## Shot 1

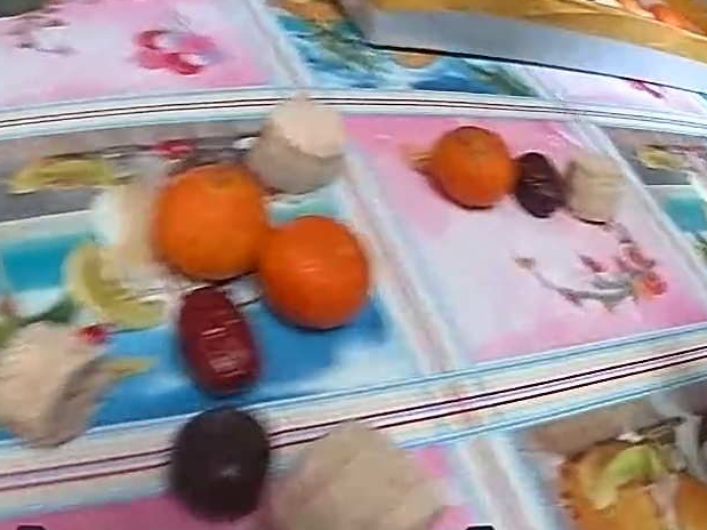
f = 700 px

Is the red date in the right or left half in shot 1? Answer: left
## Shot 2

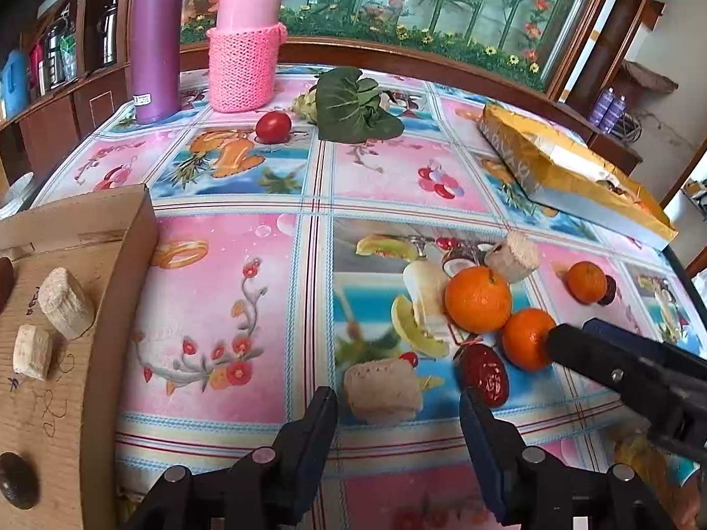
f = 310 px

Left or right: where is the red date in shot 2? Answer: right
